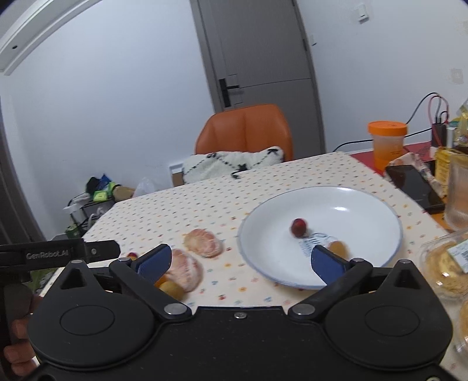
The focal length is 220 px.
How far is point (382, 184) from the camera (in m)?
0.358
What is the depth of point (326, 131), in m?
1.722
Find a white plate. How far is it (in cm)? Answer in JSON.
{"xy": [353, 216], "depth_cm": 28.7}
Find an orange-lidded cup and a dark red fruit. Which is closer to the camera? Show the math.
Orange-lidded cup: at (387, 134), depth ≈ 38.5 cm
Dark red fruit: at (299, 225), depth ≈ 28.4 cm
Compare the depths: 28.4 < 38.5
Closer to the camera: dark red fruit
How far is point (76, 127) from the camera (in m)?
1.586
